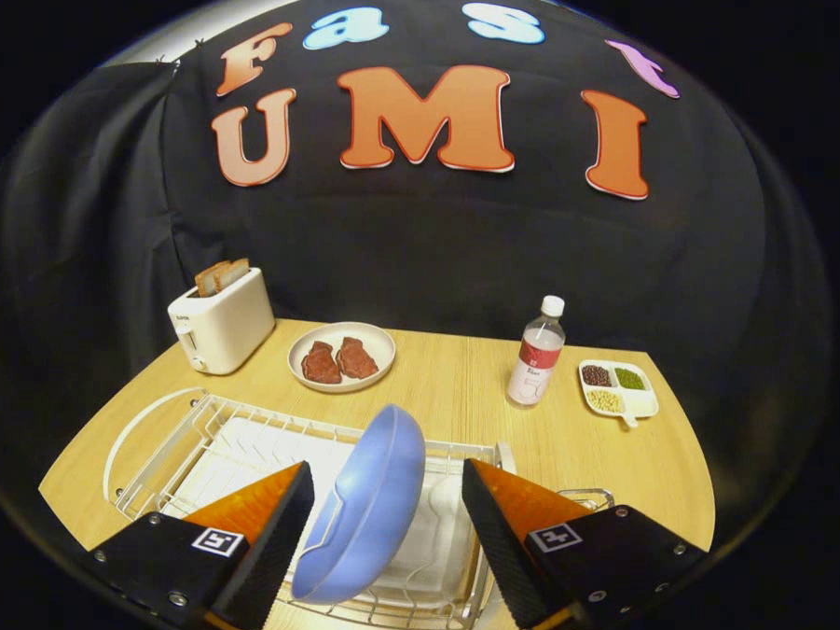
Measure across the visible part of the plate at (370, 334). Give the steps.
Actual size ~ 20.3 cm
Edges: (288, 357), (394, 357)
Size in the image = 394 - 288 = 106 px
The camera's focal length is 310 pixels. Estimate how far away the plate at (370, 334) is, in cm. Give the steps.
Depth = focal length * actual size / size in the image = 310 * 20.3 / 106 = 59.4 cm
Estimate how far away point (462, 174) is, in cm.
51.3
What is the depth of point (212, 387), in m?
0.508
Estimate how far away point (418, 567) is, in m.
0.224
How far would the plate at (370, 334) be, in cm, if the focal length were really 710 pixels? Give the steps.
Depth = focal length * actual size / size in the image = 710 * 20.3 / 106 = 136.0 cm
